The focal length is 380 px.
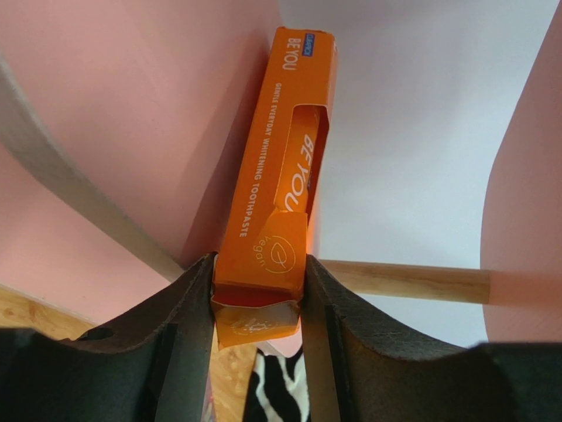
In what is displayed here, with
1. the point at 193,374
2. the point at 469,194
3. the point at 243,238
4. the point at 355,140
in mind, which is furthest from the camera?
the point at 469,194

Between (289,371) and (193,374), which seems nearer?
(193,374)

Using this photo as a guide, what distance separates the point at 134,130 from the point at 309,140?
80 mm

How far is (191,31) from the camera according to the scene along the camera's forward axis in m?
0.136

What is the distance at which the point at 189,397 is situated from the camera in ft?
0.286

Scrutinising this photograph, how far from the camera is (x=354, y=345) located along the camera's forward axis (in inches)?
2.69

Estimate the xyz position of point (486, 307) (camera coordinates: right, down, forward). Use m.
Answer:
(0.176, 0.083, 0.335)

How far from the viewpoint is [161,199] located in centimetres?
12.2

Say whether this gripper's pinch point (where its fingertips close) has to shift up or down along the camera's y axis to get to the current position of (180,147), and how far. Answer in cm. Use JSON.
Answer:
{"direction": "up", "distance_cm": 4.3}

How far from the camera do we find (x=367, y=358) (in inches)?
2.35

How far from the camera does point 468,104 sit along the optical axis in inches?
14.13

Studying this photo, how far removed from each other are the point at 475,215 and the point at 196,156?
0.441 metres

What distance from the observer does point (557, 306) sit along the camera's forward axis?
199mm

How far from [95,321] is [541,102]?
0.366 m

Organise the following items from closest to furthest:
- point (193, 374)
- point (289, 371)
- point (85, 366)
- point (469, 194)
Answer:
1. point (85, 366)
2. point (193, 374)
3. point (469, 194)
4. point (289, 371)

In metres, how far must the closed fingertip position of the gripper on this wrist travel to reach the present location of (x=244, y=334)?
0.028

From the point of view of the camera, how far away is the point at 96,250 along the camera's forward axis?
31.7 cm

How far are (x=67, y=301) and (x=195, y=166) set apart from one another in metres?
0.217

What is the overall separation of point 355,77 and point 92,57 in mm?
296

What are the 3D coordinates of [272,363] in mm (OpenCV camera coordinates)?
(-20, 328, 815)

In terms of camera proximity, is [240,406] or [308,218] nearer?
[308,218]

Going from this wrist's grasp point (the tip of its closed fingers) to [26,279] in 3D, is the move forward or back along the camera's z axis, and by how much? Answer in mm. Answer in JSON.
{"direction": "forward", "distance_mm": 102}

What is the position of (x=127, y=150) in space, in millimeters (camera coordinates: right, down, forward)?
(-44, -17, 106)

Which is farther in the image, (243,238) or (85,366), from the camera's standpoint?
(243,238)

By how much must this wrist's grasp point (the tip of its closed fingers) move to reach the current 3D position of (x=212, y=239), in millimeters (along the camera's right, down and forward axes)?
(-19, -9, 6)

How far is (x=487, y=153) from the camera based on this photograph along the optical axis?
0.400 meters

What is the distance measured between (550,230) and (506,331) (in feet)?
0.334
